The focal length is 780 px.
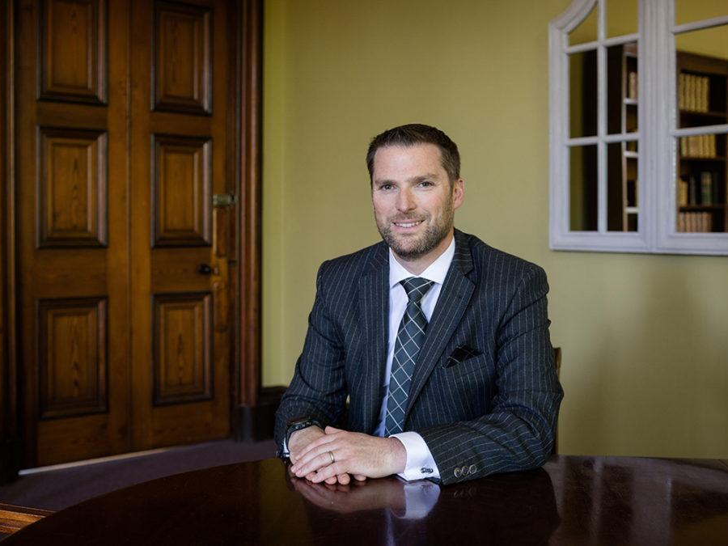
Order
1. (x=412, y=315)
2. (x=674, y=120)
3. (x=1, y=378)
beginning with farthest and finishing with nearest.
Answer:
1. (x=1, y=378)
2. (x=674, y=120)
3. (x=412, y=315)

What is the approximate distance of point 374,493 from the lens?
4.22 feet

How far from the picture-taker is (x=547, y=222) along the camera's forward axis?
3.16 m

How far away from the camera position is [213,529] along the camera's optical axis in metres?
1.11

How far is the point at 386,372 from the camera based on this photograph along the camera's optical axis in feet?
6.19

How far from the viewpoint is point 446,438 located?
144 cm

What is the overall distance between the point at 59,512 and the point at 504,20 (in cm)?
275

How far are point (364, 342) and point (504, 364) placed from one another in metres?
0.34

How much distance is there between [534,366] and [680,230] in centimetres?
132

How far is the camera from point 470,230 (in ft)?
11.4

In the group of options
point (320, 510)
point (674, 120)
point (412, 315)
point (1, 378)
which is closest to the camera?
point (320, 510)

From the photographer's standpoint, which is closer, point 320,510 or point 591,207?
point 320,510

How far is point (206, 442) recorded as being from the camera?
4.39 metres

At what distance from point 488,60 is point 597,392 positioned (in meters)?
1.47

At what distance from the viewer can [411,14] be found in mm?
3778

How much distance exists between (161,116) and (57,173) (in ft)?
2.05

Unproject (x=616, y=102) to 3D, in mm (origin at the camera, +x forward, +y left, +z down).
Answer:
(2916, -940, -634)

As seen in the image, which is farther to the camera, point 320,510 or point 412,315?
point 412,315

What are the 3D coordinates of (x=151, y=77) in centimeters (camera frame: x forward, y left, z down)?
(411, 112, -103)

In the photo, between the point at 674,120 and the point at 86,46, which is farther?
the point at 86,46

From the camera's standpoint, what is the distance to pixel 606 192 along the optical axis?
2.92 meters

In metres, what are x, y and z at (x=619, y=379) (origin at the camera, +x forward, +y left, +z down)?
(2.93, -0.95, 0.40)

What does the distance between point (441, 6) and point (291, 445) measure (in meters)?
2.58
